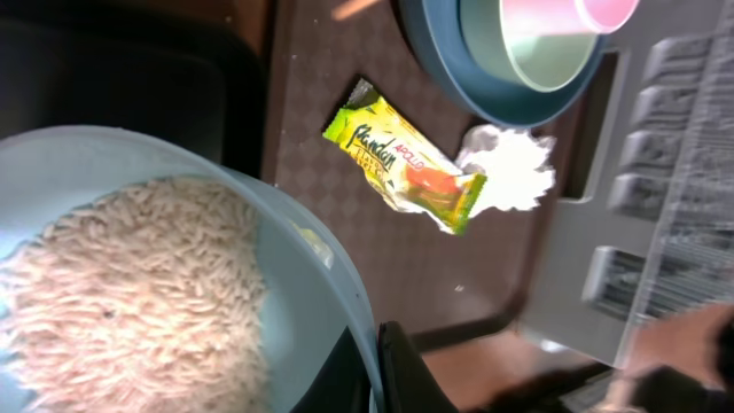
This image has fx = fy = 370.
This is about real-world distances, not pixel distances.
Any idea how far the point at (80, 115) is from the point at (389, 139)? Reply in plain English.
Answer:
approx 16.7 centimeters
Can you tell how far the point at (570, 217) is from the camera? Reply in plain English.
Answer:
The depth is 38.0 centimeters.
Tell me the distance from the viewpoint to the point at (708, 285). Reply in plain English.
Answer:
The point at (708, 285) sits about 62.2 centimeters away.
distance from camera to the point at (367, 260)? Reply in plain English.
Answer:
Close to 27.7 centimeters.
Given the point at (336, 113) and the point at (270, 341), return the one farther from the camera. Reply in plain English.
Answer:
That's the point at (336, 113).
